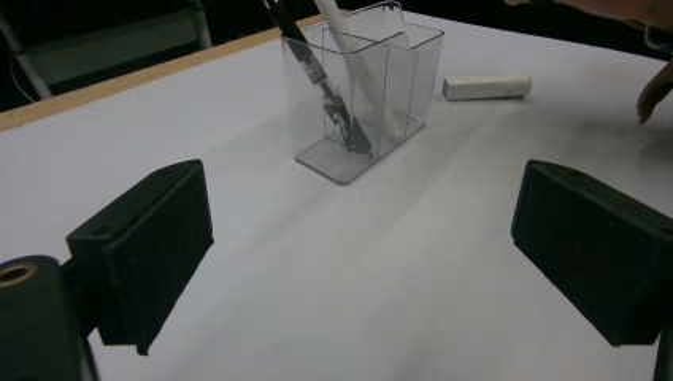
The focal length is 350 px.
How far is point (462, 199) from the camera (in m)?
0.257
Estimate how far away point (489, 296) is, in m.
0.195
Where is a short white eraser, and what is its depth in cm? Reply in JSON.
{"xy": [478, 86], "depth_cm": 36.3}
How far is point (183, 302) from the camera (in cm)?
19.4
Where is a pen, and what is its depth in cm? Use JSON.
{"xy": [356, 142], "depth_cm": 25.1}
